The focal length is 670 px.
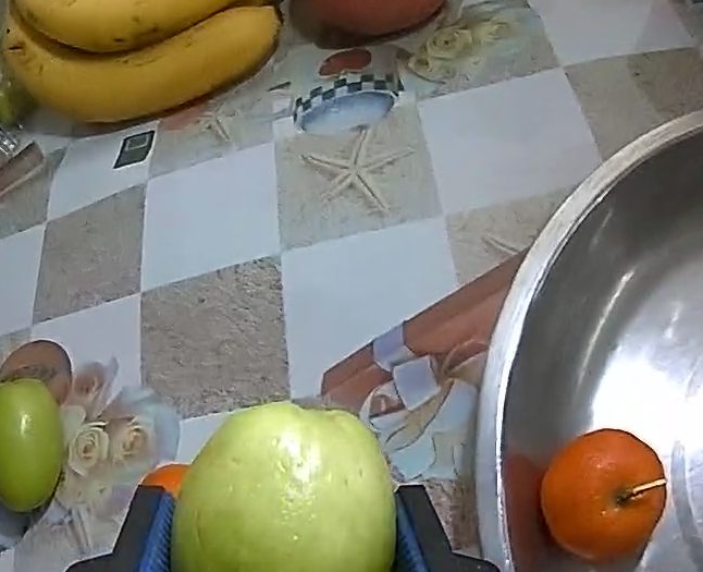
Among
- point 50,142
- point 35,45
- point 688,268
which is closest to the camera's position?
point 688,268

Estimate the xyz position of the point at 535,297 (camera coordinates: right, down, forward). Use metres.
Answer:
(0.056, 0.003, 0.196)

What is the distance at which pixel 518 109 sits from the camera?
268mm

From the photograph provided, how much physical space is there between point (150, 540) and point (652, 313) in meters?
0.179

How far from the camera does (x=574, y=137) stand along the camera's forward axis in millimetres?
254

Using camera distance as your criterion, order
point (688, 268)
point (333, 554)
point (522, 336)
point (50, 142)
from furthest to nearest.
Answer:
point (50, 142), point (688, 268), point (522, 336), point (333, 554)

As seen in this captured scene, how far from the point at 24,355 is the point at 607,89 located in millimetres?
292

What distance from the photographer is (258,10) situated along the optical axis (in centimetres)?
31.5

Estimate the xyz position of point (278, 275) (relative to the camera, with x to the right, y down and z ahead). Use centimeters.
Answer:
(-2.9, -0.4, 26.5)

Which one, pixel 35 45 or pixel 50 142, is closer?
pixel 35 45

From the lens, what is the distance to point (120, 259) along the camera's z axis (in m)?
0.297

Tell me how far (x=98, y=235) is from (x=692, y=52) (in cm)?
29.2

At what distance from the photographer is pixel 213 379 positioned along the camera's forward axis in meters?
0.253

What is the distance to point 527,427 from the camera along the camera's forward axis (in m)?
0.187

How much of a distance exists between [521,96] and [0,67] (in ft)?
0.976

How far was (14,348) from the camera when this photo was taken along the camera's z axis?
29.7 centimetres

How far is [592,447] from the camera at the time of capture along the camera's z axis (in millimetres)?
172

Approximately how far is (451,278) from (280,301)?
0.219ft

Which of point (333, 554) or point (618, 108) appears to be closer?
point (333, 554)

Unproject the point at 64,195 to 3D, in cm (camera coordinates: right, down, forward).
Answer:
(-15.2, -5.0, 33.3)

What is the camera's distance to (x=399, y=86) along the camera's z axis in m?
0.294

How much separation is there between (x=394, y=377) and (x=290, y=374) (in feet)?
0.131

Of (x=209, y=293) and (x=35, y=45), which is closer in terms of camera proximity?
(x=209, y=293)
